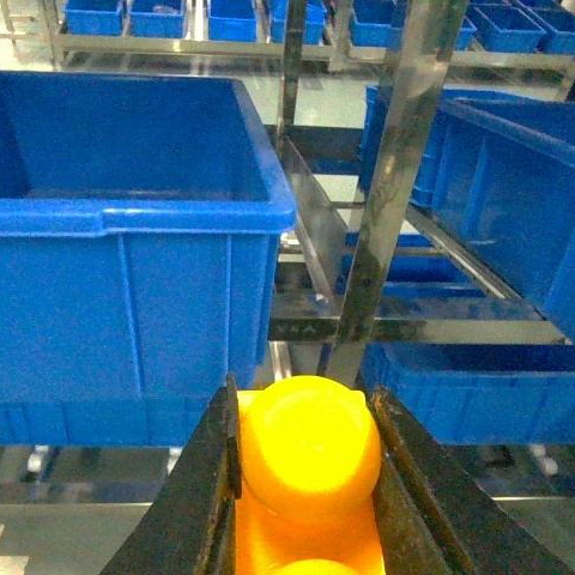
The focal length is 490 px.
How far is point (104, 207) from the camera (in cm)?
27.4
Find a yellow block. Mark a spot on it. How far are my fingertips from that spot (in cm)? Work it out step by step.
Where the fingertips would meet: pixel (299, 409), depth: about 10.0 cm
Yellow block: pixel (308, 448), depth: about 8.4 cm
Ahead = object depth - fingertip depth = 8.4 - 10.0 = -1.6 cm
Right of the fingertips: about 0.0 cm
Down from the fingertips: about 0.3 cm
Distance = sqrt(ahead^2 + right^2 + down^2) = sqrt((-1.6)^2 + 0.0^2 + 0.3^2) = 1.6 cm
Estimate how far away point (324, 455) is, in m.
0.084
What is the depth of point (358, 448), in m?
0.085
